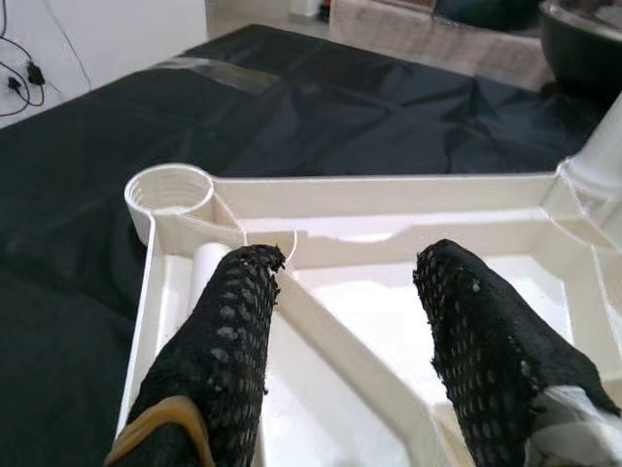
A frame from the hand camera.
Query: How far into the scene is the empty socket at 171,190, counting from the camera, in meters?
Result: Somewhere near 0.268 meters.
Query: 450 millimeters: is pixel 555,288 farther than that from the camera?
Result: nope
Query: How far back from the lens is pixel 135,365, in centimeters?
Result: Around 16.1 centimeters.
